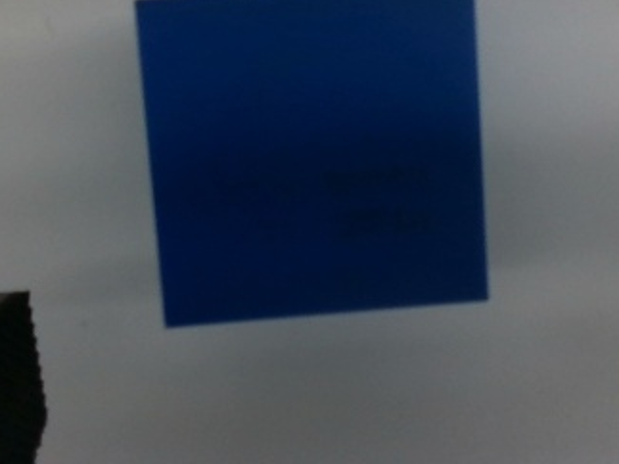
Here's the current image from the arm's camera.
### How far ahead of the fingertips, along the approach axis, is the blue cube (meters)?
approx. 0.018 meters

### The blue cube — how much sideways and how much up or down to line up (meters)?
left: 0.006 meters, up: 0.023 meters

